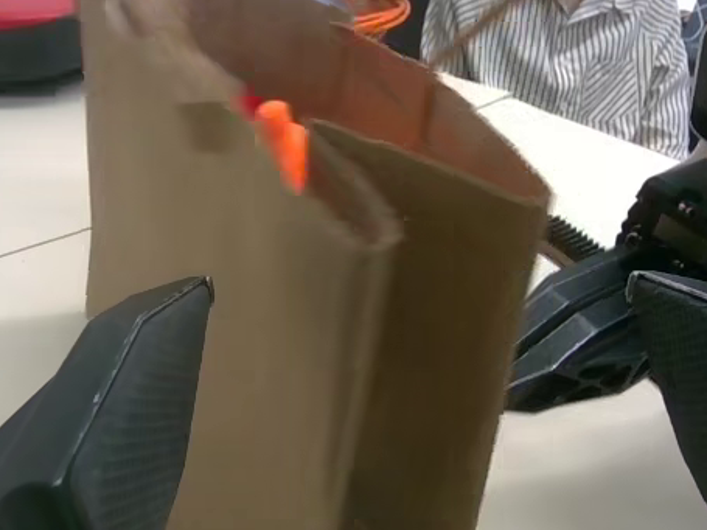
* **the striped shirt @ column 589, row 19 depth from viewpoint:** 0.88m
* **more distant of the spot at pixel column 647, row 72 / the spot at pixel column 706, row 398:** The spot at pixel column 647, row 72
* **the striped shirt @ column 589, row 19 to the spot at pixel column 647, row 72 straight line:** 0.12m
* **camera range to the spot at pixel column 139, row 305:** 0.08m
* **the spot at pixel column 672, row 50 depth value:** 0.91m
